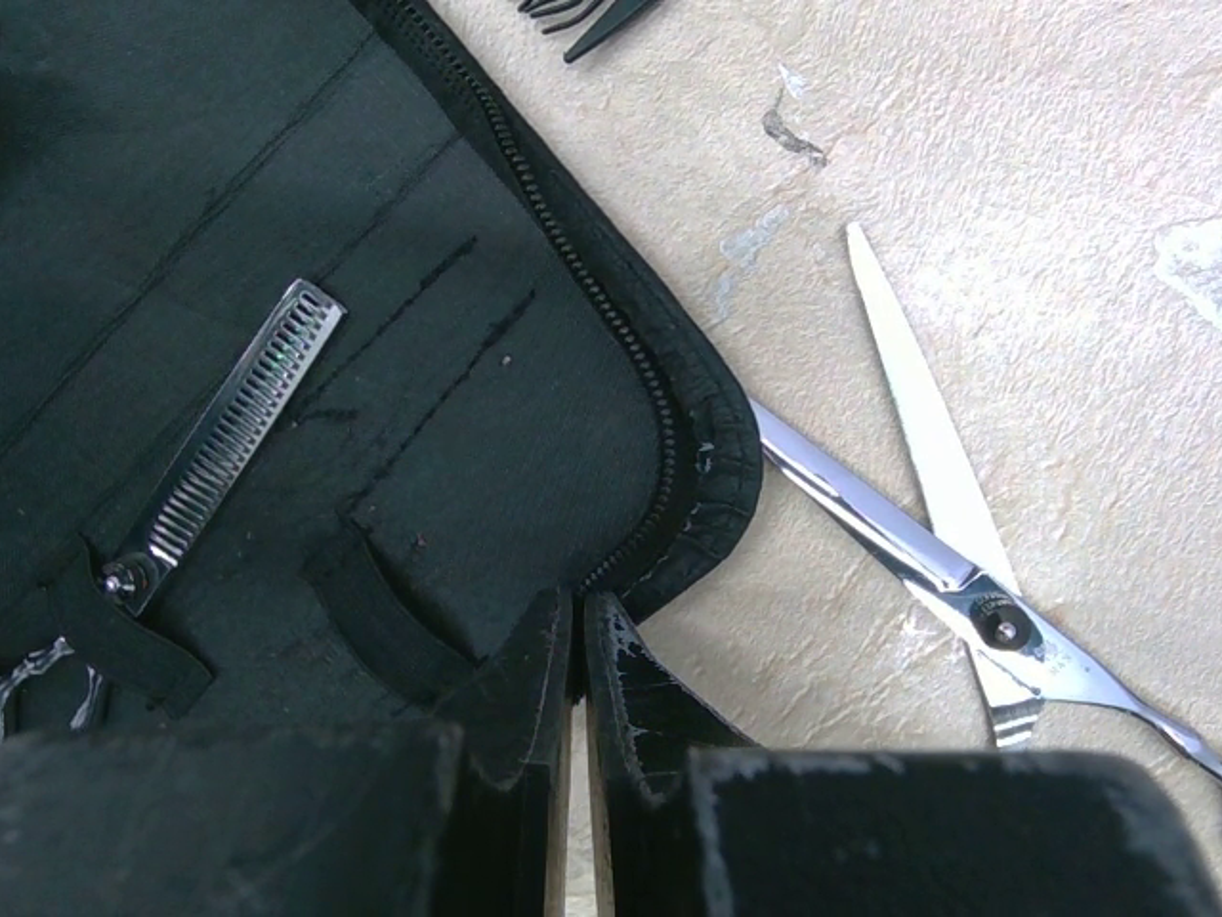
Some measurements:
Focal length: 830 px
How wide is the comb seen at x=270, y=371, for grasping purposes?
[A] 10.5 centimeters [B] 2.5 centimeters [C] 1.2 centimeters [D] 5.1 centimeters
C
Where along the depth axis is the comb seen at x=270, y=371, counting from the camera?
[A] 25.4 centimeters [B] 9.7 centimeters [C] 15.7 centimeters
C
